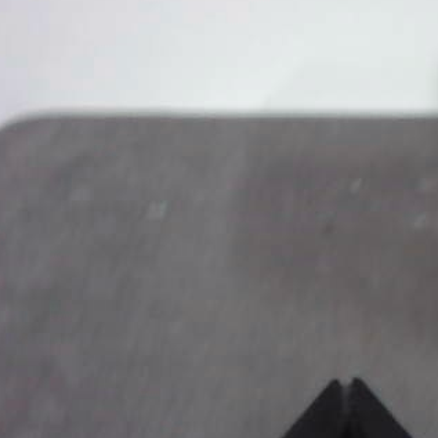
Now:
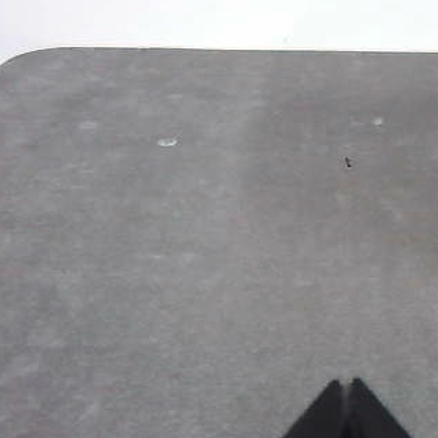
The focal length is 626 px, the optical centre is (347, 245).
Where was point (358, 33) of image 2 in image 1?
[336, 101]
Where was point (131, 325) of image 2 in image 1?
[126, 395]
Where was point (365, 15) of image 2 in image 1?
[343, 84]
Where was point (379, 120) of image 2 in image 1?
[356, 185]
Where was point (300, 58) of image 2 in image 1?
[282, 124]
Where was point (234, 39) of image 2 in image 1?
[219, 106]
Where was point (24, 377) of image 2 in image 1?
out of view
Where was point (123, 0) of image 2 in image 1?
[113, 71]
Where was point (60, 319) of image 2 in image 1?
[58, 390]
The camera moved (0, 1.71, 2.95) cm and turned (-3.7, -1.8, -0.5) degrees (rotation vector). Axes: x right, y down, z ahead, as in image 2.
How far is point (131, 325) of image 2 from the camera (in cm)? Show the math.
Match in image 1: (126, 395)
Lens distortion: small
With the camera's turn undone = (126, 395) rotated by (3.7, 1.8, 0.5) degrees = (150, 350)
Shift in y = 350 - 325 = 25 px
Pixels from centre = 350 - 245 = 105 px
Depth = (focal length * move down - pixels from centre * move ahead) / shift = (626 * 1.71 - 105 * 2.95) / 25 = (1070.46 - 309.75) / 25 = 760.71 / 25 = 30.4 cm
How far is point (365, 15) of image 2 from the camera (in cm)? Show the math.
Match in image 1: (343, 84)
Lens distortion: small
With the camera's turn undone = (343, 84) rotated by (3.7, 1.8, 0.5) degrees = (364, 40)
Shift in y = 40 - 15 = 25 px
Pixels from centre = 40 - 245 = -205 px
Depth = (focal length * move down - pixels from centre * move ahead) / shift = (626 * 1.71 - (-205) * 2.95) / 25 = (1070.46 - (-604.75)) / 25 = 1675.21 / 25 = 67.0 cm
